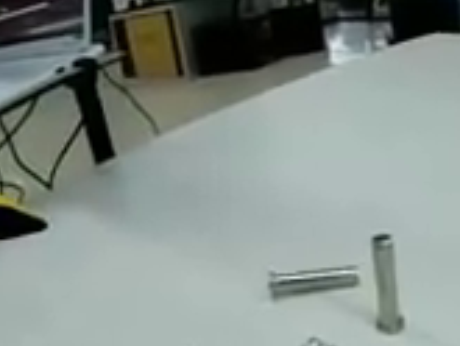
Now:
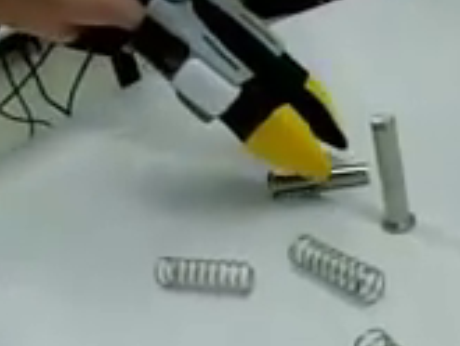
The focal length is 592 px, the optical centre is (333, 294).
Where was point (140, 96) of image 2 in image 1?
[121, 177]
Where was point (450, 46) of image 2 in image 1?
[417, 137]
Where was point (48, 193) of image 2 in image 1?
[44, 274]
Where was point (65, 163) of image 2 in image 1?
[55, 241]
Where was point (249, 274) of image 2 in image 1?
out of view
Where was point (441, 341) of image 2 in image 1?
out of view
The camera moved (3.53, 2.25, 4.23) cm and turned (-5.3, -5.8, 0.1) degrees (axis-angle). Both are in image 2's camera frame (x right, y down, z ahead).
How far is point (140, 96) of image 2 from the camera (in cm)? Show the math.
Same point in image 1: (121, 177)
Lens distortion: too large to triangulate
Depth by eye ≈ 62.8 cm
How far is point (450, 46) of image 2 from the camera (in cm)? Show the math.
Same point in image 1: (417, 137)
Lens distortion: too large to triangulate
Depth by eye ≈ 54.7 cm
